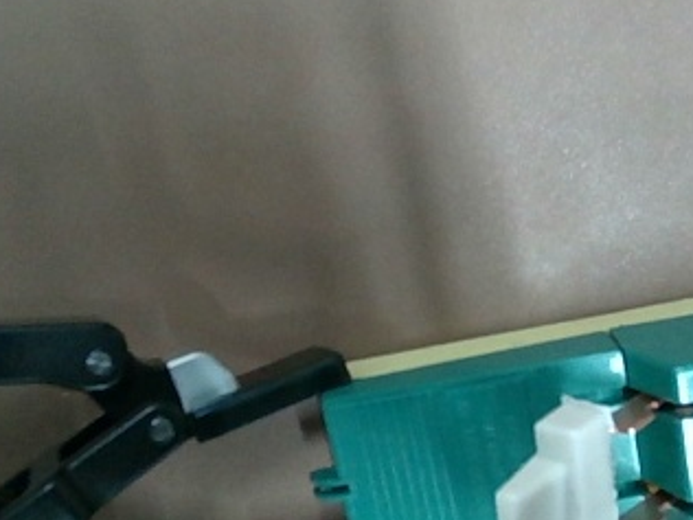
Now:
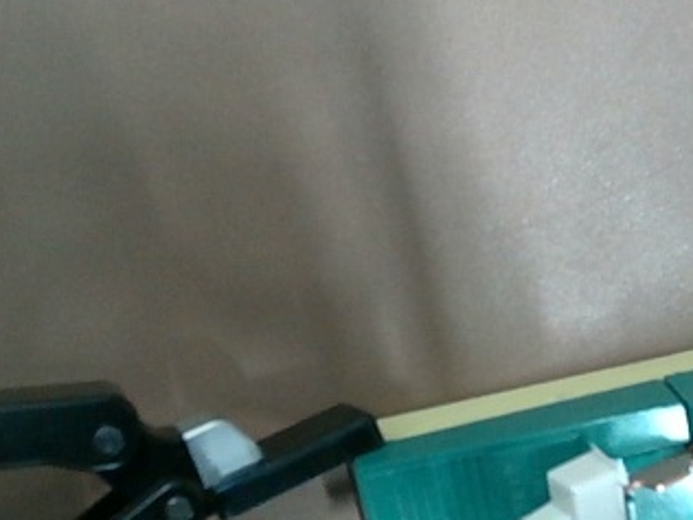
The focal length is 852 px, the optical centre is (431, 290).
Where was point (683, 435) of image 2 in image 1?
[619, 379]
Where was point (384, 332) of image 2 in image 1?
[357, 281]
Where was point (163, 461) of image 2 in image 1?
[148, 385]
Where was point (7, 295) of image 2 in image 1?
[11, 236]
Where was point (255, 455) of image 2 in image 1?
[232, 385]
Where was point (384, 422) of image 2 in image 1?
[353, 364]
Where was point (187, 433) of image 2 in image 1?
[171, 362]
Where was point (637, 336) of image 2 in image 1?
[589, 293]
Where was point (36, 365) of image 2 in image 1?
[36, 302]
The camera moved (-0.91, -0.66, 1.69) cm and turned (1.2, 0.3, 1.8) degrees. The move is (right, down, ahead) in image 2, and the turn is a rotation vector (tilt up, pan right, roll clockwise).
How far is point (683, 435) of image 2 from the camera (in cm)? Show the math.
In image 1: (619, 379)
Lens distortion: small
Without the rotation = (619, 379) rotated by (-1.2, -0.3, -1.8) degrees = (618, 391)
Parallax in x = 618 - 683 = -65 px
Pixels from centre = 618 - 431 = 187 px
Depth = (focal length × move right - pixels from centre × move ahead) / parallax = (852 × (-0.91) - 187 × 1.69) / (-65) = (-775.32 - 316.03) / (-65) = -1091.35 / (-65) = 16.8 cm
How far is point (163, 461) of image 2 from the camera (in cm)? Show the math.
In image 1: (148, 385)
Lens distortion: small
Without the rotation = (148, 385) rotated by (-1.2, -0.3, -1.8) degrees = (146, 412)
Parallax in y = 412 - 461 = -49 px
Pixels from centre = 412 - 290 = 122 px
Depth = (focal length × move down - pixels from centre × move ahead) / parallax = (852 × (-0.66) - 122 × 1.69) / (-49) = (-562.32 - 206.18) / (-49) = -768.5 / (-49) = 15.7 cm
